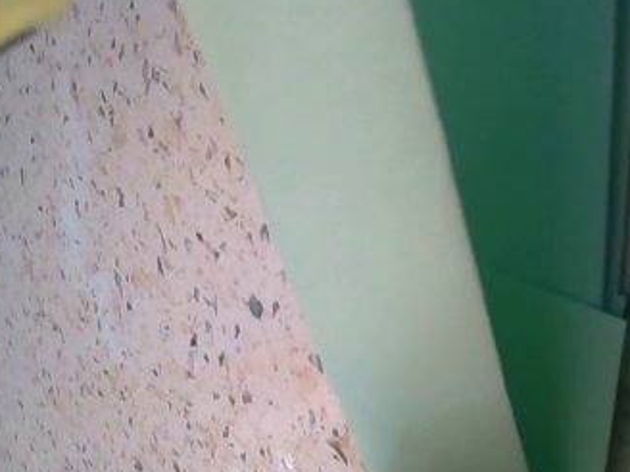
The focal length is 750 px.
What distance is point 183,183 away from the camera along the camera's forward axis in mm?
123

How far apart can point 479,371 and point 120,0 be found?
0.300 ft

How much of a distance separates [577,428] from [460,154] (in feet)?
0.09

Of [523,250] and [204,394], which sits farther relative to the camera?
[204,394]

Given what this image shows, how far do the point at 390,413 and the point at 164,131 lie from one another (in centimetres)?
6.4

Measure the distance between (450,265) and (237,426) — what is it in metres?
0.06

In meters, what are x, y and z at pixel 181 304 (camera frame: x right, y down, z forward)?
(-0.023, 0.012, 0.131)

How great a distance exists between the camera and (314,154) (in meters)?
0.09

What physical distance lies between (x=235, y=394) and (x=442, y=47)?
70 millimetres

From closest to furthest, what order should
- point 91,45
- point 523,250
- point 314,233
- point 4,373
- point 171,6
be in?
point 523,250 < point 314,233 < point 171,6 < point 91,45 < point 4,373

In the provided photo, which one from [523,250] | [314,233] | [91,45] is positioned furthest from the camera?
[91,45]

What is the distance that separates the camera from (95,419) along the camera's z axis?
181 mm

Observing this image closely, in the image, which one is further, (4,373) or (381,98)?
(4,373)

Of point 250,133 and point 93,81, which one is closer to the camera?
point 250,133

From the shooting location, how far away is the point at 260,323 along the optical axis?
4.35 inches

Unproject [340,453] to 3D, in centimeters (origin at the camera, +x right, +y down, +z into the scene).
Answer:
(0.3, 2.9, 9.9)

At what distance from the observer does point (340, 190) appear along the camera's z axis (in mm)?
83

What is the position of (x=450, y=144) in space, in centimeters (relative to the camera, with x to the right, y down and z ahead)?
(1.3, -0.8, 7.1)

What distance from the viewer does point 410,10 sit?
70mm

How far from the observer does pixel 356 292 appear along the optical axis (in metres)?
0.09

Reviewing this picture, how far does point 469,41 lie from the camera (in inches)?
2.66

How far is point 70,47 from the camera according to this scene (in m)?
0.15

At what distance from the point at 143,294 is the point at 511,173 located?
9.3 centimetres
